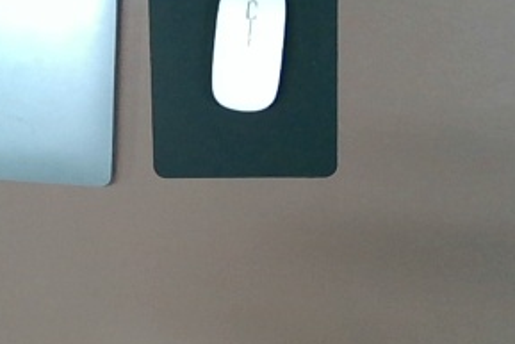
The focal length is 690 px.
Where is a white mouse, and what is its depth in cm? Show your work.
Position in the image: (252, 2)
Edges: (214, 42), (281, 48)
Apparent size = sqrt((281 - 214)^2 + (48 - 42)^2) = 67 px
Actual size ≈ 5.8 cm
Distance from the camera = focal length * actual size / apparent size = 690 * 5.8 / 67 = 59.7 cm
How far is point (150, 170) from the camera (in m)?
0.629
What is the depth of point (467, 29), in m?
0.590
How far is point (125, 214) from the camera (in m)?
0.637
